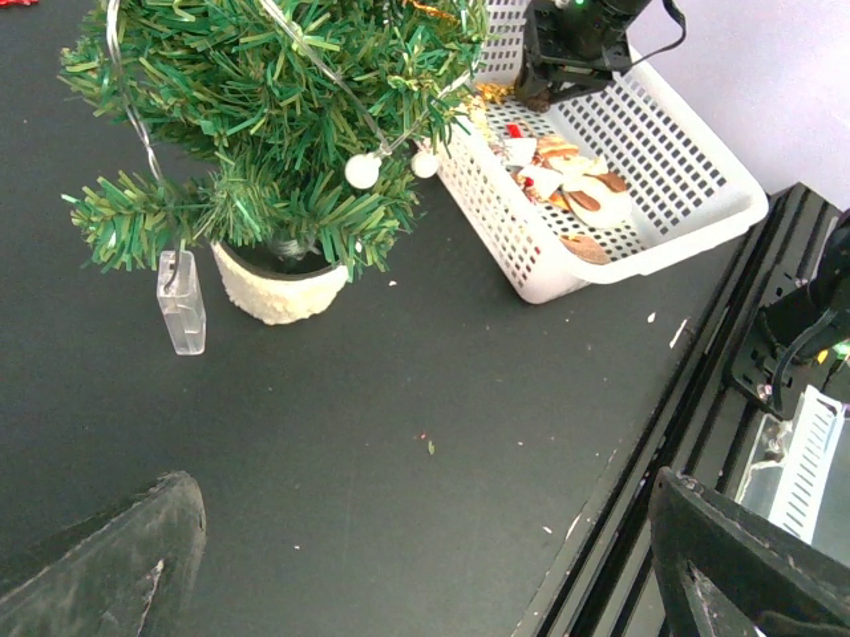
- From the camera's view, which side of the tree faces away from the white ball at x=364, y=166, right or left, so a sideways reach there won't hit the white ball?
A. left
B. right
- A.
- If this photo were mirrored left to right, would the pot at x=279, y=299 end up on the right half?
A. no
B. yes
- B.
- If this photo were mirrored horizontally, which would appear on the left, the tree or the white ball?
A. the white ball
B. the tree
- A.
